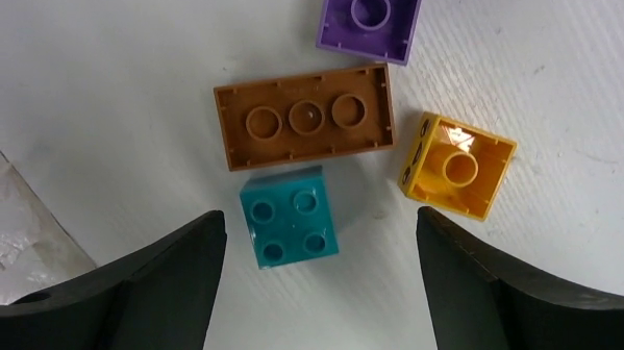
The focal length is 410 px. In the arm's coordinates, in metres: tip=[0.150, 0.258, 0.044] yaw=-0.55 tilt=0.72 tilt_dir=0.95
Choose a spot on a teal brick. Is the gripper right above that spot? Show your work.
Teal brick: at (285, 205)
Where the gripper would land: (320, 215)
Error right in the picture ≈ -0.013 m
Error up in the picture ≈ 0.004 m
Picture right, in the arm's axes = (cos(yaw), sin(yaw)) = (cos(-0.55), sin(-0.55)) = (0.853, -0.523)
Picture up, in the arm's axes = (-sin(yaw), cos(yaw)) = (0.523, 0.853)
Move = error right * picture right + error up * picture up = -0.013 * (0.853, -0.523) + 0.004 * (0.523, 0.853) = (-0.009, 0.010) m
Target = tip + move = (0.150, 0.258) + (-0.009, 0.010) = (0.141, 0.268) m
Length of the move = sqrt((-0.009)^2 + 0.010^2) = 0.013 m
Lined up (within 0.02 m)? 0.013 < 0.02, so yes
